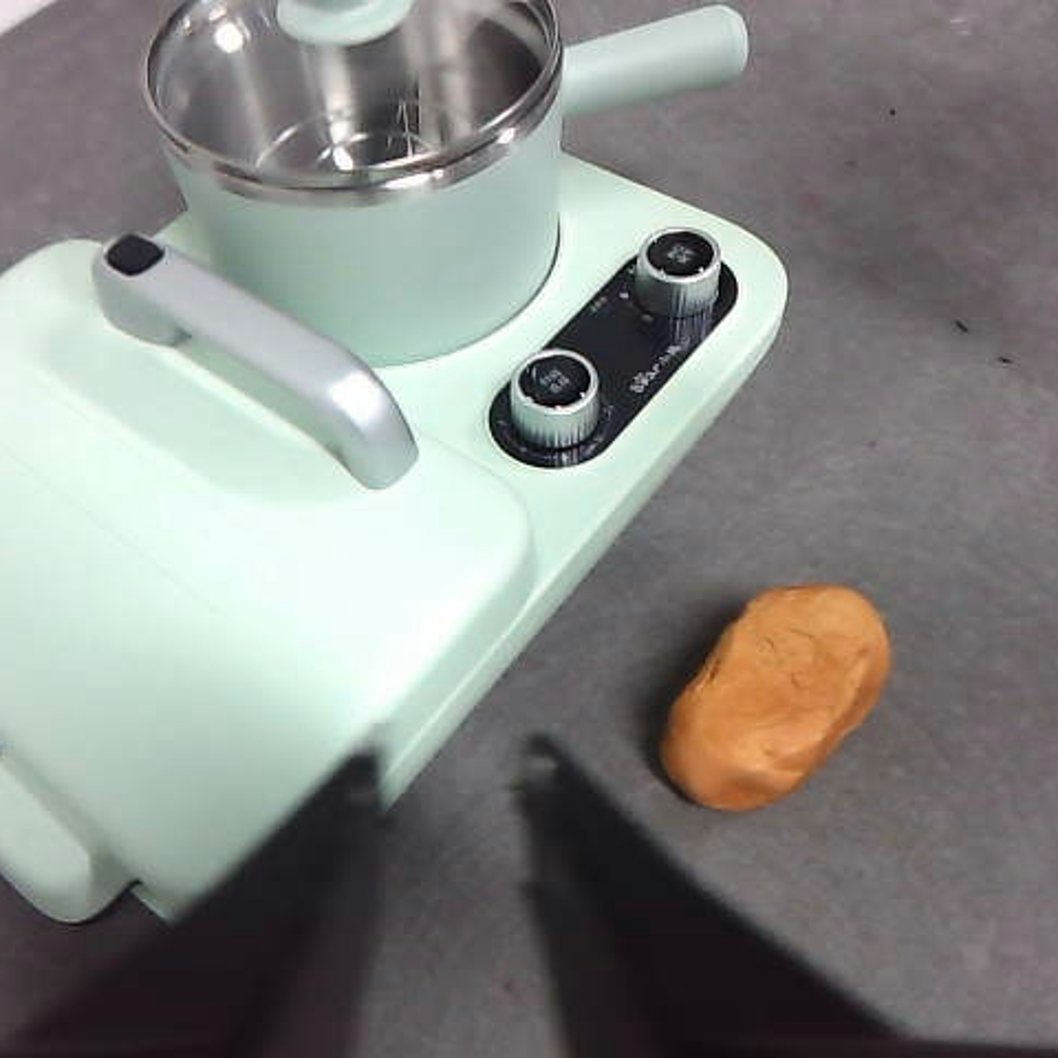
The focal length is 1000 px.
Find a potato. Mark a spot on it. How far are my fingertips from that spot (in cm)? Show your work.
Where the fingertips would meet: pixel (462, 770), depth ≈ 12.3 cm
Potato: pixel (779, 693), depth ≈ 32.9 cm
Forward = object depth - fingertip depth = 32.9 - 12.3 = 20.6 cm
Right of the fingertips ≈ 10.5 cm
Down from the fingertips ≈ 2.4 cm
Total distance = √(forward² + right² + down²) = √(20.6² + 10.5² + 2.4²) = 23.2 cm
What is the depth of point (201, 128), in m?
0.390
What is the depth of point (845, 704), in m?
0.326
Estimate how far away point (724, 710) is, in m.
0.330
